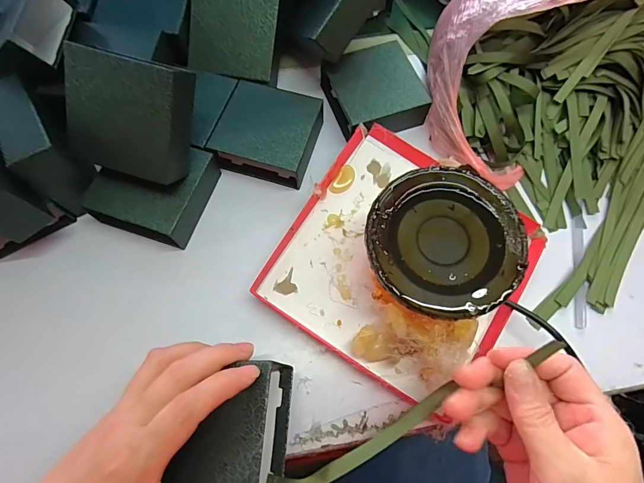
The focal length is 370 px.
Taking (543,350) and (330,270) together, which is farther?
(330,270)

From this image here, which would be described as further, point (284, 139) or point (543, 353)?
point (284, 139)

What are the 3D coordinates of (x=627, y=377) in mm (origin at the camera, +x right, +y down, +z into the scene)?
(261, 116, 312)

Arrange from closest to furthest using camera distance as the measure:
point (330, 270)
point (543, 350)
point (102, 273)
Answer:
point (543, 350), point (330, 270), point (102, 273)

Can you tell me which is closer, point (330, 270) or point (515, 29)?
point (330, 270)

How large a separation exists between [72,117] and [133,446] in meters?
0.26

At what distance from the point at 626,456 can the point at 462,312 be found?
10.7 cm

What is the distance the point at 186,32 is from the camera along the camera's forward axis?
0.38m

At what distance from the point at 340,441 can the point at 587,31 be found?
47.1 cm

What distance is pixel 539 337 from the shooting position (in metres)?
0.32

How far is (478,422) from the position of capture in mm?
226

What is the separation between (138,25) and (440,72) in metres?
0.31

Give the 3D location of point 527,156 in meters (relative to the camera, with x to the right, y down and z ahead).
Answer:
(0.216, -0.089, 0.385)

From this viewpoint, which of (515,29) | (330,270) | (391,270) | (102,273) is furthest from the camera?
(102,273)

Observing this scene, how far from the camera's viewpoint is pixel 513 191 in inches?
14.70

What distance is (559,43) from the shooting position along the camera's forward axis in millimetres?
390

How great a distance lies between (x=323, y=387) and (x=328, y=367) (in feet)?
0.06

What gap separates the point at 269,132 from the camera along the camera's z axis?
0.36 metres

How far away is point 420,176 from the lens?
28.5 cm

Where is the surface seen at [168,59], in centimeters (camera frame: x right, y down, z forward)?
(-15.5, -18.4, 36.9)

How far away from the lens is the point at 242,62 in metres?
0.39

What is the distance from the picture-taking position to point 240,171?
0.38 m

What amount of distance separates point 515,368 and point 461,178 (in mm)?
141
